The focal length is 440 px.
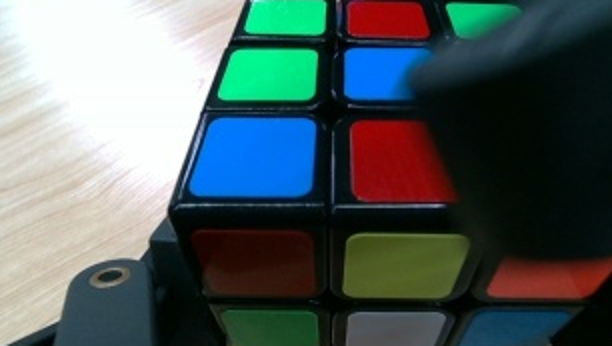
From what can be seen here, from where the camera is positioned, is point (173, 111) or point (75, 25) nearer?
point (173, 111)

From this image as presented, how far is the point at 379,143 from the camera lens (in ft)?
0.205

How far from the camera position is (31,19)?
36.6cm

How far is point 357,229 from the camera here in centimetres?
5.7

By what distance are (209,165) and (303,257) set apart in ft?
0.061

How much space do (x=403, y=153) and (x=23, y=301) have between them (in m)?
0.193

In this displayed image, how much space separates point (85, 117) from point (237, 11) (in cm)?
13.9

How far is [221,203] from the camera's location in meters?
0.057

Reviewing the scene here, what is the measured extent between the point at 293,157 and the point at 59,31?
1.176ft

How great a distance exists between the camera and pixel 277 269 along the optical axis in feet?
0.210

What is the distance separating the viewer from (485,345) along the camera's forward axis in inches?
3.09

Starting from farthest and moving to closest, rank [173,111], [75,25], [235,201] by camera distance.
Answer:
[75,25]
[173,111]
[235,201]

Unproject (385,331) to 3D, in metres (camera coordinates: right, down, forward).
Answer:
(0.014, 0.028, 0.076)

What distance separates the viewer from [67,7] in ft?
1.227

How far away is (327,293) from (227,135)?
0.029 meters

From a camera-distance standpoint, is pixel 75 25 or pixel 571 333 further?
pixel 75 25

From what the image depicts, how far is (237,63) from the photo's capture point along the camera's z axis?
0.246 ft

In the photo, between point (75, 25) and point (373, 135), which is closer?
point (373, 135)

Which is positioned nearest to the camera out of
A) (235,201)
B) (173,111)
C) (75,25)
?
(235,201)

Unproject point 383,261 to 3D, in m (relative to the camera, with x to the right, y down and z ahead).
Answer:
(0.011, 0.013, 0.061)

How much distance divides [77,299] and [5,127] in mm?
258

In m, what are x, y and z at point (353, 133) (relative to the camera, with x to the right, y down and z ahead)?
(0.007, -0.006, 0.064)

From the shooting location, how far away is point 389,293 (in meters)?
0.067
